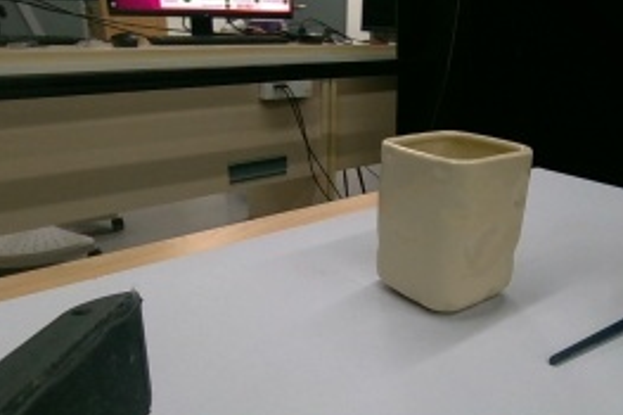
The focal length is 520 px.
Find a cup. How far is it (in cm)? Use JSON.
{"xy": [455, 174], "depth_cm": 30.4}
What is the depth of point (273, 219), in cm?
59.0
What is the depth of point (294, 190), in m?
1.93
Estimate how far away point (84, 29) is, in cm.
166.8
